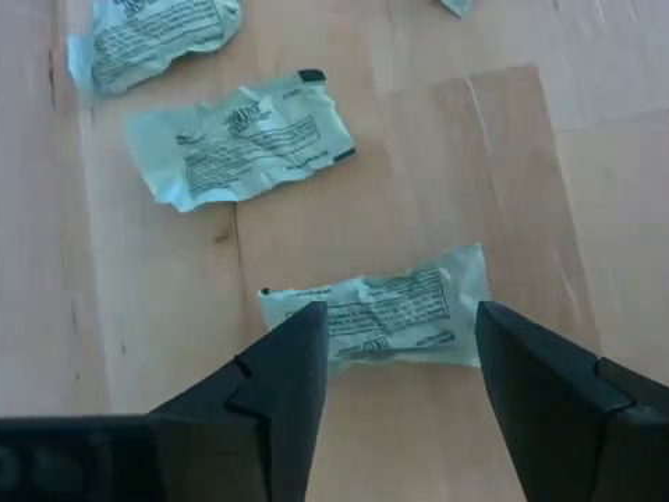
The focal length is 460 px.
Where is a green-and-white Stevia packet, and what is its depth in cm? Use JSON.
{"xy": [215, 152], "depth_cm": 12.2}
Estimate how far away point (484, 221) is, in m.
0.116
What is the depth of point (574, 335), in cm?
11.1
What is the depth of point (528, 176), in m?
0.116
